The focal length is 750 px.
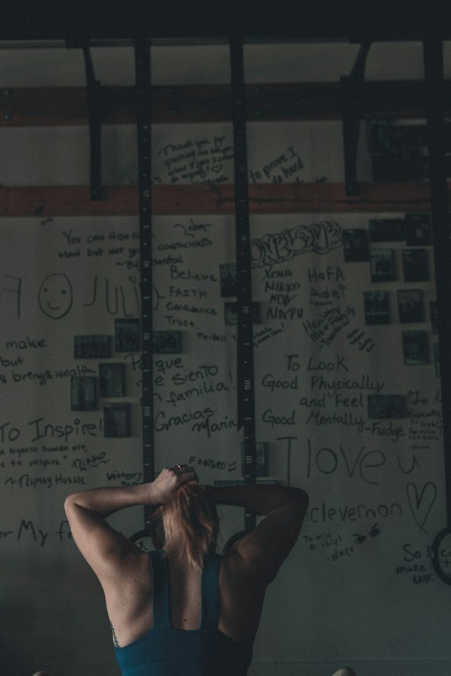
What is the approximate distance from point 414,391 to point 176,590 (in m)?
1.75

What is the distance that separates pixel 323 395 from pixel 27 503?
1264mm

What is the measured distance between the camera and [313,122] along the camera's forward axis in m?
3.28

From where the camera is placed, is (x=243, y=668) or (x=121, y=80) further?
(x=121, y=80)

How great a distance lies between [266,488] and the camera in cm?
207

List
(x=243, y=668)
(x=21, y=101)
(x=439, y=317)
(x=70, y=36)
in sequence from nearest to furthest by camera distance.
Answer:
(x=243, y=668), (x=70, y=36), (x=439, y=317), (x=21, y=101)

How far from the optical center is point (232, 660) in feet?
5.18

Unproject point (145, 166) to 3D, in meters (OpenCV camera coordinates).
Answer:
(-0.29, -0.62, 2.76)

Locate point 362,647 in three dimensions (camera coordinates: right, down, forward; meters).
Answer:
(0.53, 1.20, 2.90)

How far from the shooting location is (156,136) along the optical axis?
3.24 m

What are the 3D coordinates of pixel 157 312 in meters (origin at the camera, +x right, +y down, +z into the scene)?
(-0.28, -0.10, 3.07)

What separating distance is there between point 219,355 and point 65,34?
4.48 ft

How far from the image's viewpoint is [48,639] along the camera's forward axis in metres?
2.84

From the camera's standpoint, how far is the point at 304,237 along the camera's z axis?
3167 millimetres

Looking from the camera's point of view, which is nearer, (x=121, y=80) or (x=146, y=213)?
(x=146, y=213)

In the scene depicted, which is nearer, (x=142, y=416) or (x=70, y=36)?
(x=70, y=36)

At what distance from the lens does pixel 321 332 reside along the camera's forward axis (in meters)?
3.11

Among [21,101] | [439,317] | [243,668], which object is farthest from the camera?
[21,101]

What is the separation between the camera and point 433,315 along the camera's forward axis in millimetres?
3138

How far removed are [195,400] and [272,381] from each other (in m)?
0.32

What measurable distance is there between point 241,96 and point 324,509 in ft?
5.25

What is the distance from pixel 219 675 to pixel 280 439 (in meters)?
1.51

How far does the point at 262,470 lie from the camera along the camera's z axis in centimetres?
297
